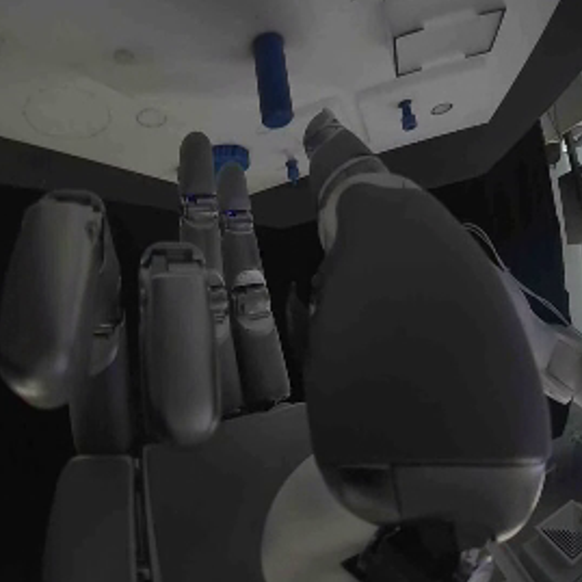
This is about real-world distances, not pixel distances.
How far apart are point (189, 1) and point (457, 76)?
210 mm

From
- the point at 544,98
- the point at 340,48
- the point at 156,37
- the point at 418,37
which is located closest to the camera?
the point at 156,37

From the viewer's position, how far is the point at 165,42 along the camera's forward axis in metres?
0.107

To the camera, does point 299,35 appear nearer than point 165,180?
Yes

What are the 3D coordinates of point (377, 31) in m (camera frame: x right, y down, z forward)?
(0.053, -0.125, 0.142)

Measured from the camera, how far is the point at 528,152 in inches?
42.86

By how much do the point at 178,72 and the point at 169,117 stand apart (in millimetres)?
61

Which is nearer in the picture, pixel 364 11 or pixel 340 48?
pixel 364 11

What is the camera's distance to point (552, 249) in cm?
102.3

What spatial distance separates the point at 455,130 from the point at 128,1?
14.68 inches

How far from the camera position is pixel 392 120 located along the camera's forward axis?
0.252 metres

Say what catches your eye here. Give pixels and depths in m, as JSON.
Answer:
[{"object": "short peg", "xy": [271, 78], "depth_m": 0.121}]

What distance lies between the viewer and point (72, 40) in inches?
3.34

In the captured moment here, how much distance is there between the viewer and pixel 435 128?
29.4 cm

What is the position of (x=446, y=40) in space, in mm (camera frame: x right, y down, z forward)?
(92, -114, 127)

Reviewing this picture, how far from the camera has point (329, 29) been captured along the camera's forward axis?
0.137 m

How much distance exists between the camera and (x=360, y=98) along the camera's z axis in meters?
0.212

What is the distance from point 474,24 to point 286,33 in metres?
0.107
